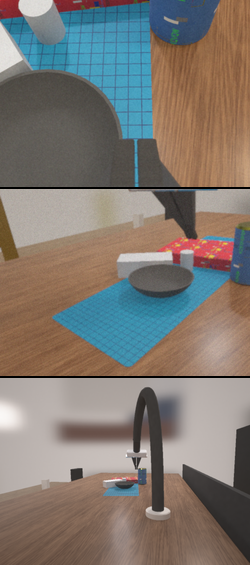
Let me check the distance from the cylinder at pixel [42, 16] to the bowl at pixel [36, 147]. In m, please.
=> approximately 0.119 m
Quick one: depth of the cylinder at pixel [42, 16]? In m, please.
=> approximately 0.258 m
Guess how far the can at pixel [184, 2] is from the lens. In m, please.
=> approximately 0.226 m
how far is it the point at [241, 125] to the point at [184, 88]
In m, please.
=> approximately 0.063 m
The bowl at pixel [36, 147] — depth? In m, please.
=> approximately 0.254 m
